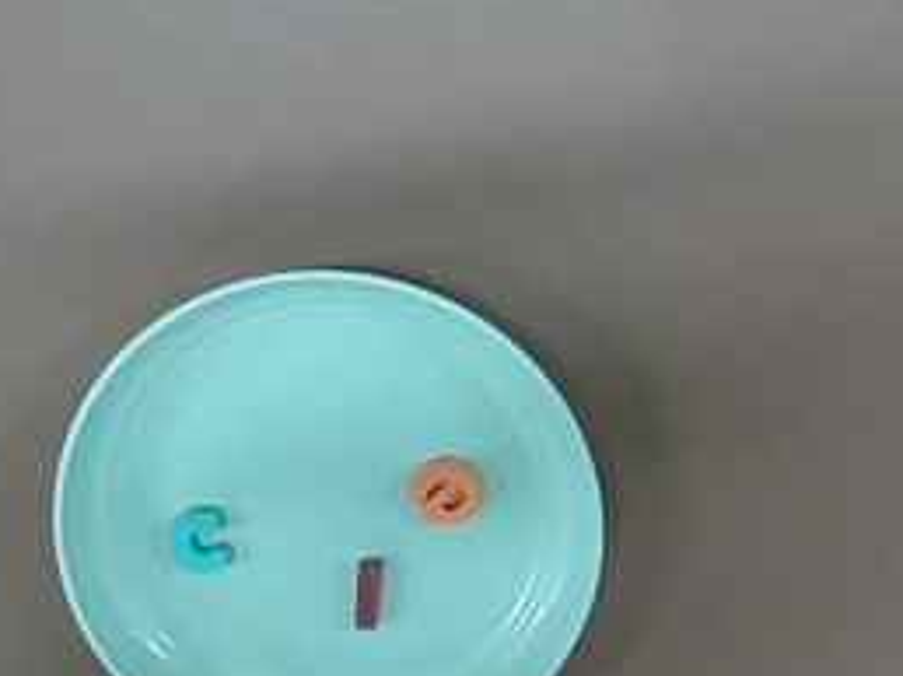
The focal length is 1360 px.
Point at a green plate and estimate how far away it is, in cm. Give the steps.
Pixel: (288, 397)
Opposite edges: (57, 523), (603, 523)
Size in pixels = 603 − 57 = 546 px
True size ≈ 19.8 cm
Distance = focal length × true size ÷ size in pixels = 1360 × 19.8 ÷ 546 = 49.3 cm
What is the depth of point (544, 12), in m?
0.467
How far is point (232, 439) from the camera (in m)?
0.501
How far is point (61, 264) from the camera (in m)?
0.486
